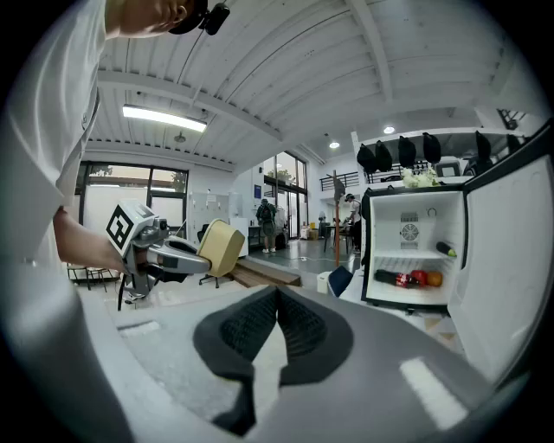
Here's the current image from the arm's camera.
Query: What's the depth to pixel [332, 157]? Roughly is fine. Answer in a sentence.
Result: The camera is separated from pixel [332, 157] by 6.2 metres.
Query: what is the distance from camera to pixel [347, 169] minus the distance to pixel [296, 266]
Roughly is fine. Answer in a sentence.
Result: The depth gap between pixel [296, 266] and the farther pixel [347, 169] is 3.3 metres.
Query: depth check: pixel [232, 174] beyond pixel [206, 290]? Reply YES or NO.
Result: YES
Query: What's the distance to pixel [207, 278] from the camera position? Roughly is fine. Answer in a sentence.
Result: Looking through the camera, pixel [207, 278] is about 2.3 metres away.
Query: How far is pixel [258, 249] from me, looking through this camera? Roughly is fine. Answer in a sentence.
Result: Relative to the camera, pixel [258, 249] sits at a depth of 3.9 metres.
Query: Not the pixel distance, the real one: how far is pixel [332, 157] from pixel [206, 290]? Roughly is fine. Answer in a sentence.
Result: Measured in 3D, the distance from pixel [332, 157] to pixel [206, 290] is 7.5 metres.
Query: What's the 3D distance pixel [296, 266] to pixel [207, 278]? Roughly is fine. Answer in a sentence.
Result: Measured point to point, pixel [296, 266] and pixel [207, 278] are 1.8 metres apart.
